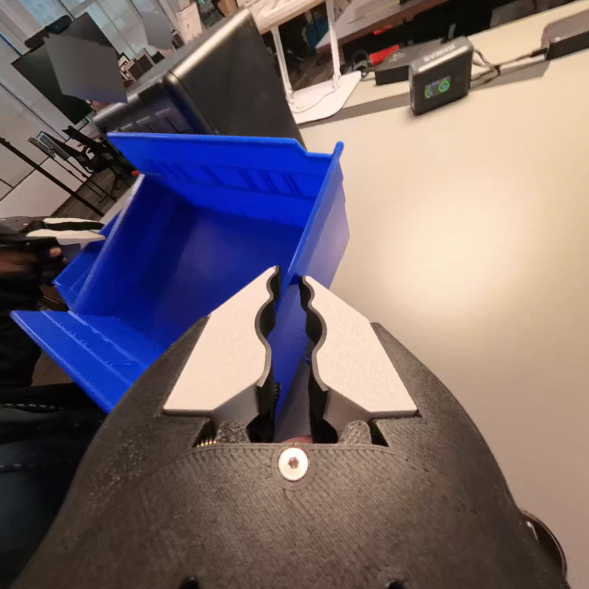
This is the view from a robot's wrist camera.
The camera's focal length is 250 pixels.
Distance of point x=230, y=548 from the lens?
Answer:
About 4cm from the camera.
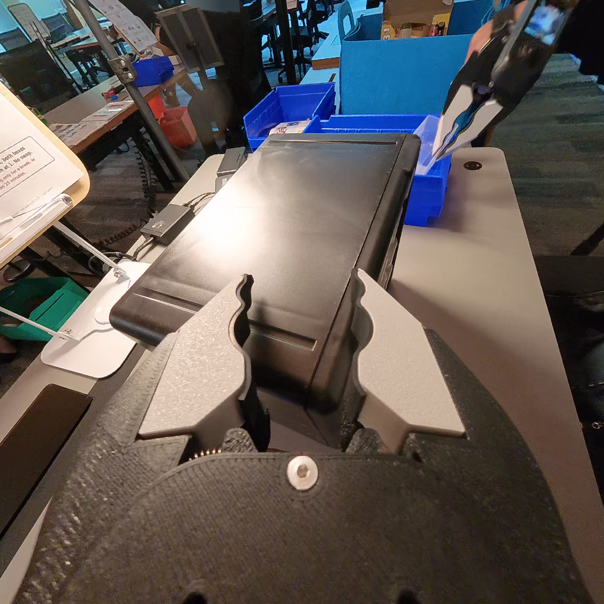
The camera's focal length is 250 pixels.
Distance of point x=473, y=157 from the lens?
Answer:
About 56cm from the camera.
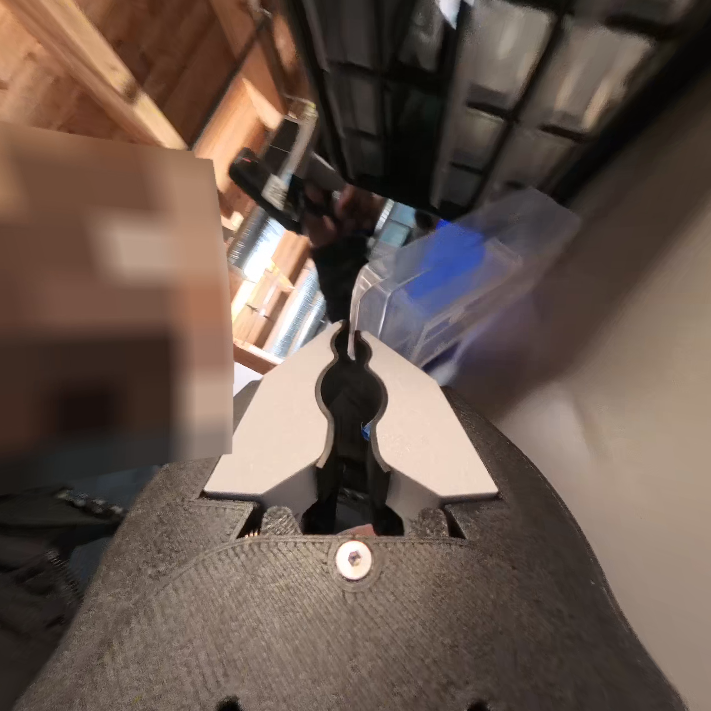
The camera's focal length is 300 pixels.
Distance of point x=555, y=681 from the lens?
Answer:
About 4cm from the camera.
